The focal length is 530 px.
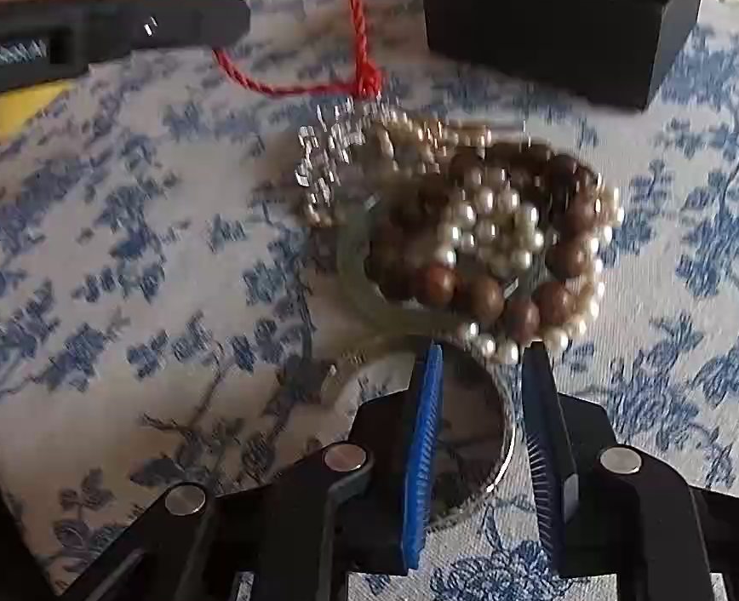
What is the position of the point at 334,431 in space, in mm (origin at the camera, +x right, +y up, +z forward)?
(-11, -39, 153)

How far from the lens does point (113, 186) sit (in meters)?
0.251

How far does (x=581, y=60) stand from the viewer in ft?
0.688

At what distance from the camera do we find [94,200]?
0.814 ft

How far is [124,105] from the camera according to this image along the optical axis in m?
0.305

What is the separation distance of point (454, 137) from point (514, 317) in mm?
98

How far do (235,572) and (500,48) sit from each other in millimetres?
249

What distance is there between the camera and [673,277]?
0.524 feet

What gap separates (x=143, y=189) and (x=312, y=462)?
208mm

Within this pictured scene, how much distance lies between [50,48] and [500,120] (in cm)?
19.0

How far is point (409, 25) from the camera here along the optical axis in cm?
29.9

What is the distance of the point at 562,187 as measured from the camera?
0.150 m

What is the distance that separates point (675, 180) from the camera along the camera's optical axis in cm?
18.5

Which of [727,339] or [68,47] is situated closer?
[68,47]

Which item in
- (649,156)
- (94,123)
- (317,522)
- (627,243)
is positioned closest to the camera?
(317,522)

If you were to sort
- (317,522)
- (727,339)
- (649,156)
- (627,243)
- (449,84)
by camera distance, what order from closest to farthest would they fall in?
1. (317,522)
2. (727,339)
3. (627,243)
4. (649,156)
5. (449,84)

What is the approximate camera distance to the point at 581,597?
112 millimetres

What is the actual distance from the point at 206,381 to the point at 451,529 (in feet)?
0.304

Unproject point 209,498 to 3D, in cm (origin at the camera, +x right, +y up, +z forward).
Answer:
(-2.6, -3.1, 7.7)

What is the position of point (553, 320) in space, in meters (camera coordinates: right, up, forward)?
(0.055, -0.007, 0.152)

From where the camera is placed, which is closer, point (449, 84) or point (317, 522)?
point (317, 522)

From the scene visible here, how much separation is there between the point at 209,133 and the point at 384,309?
0.156 metres

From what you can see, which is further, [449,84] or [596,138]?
[449,84]
